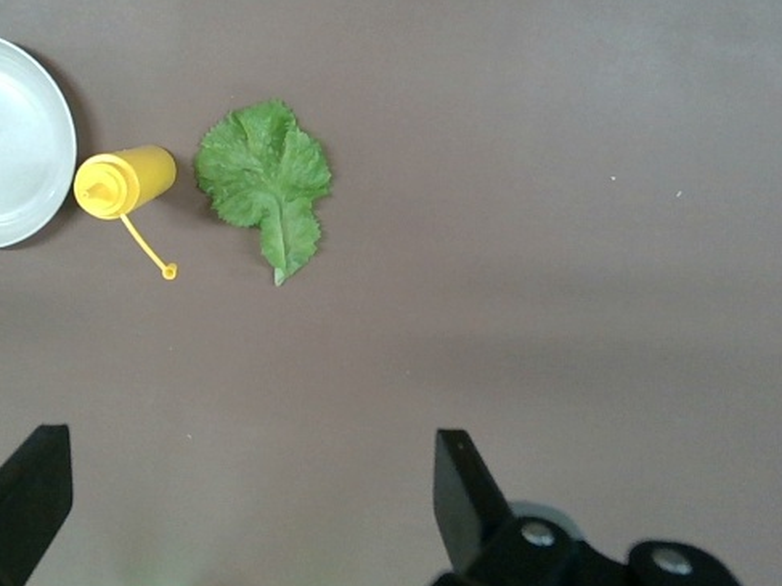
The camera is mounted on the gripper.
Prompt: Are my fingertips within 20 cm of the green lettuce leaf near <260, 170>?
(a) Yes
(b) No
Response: b

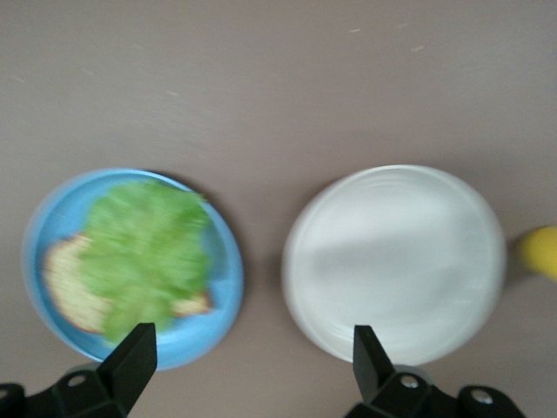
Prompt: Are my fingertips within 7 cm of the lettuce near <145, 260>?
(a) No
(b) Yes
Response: a

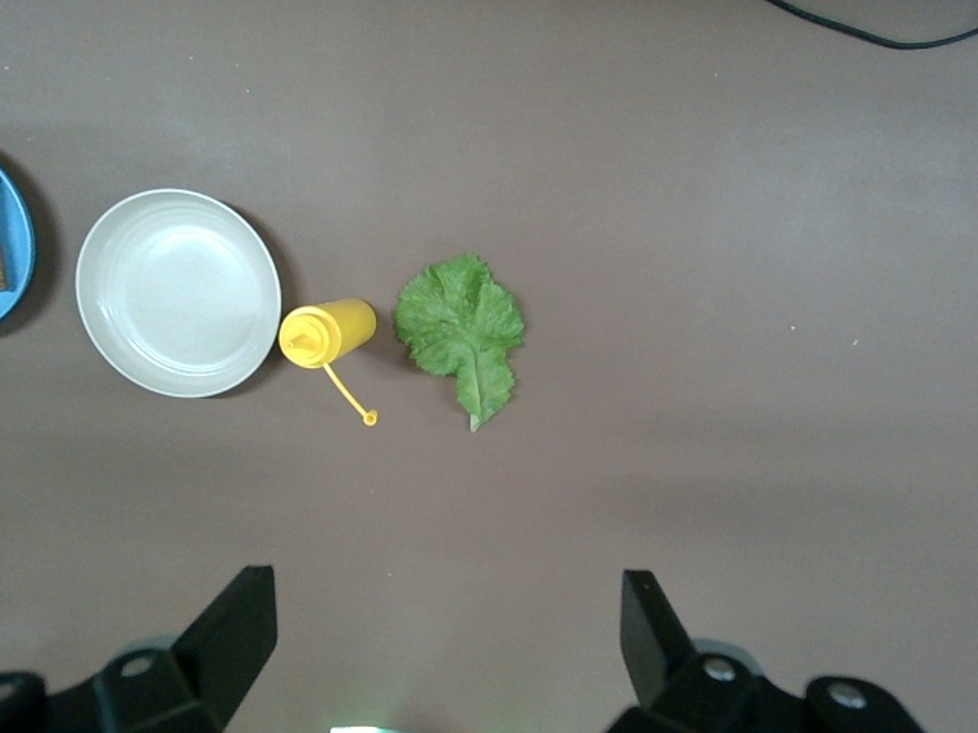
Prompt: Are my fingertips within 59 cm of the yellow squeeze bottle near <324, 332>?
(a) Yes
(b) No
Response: a

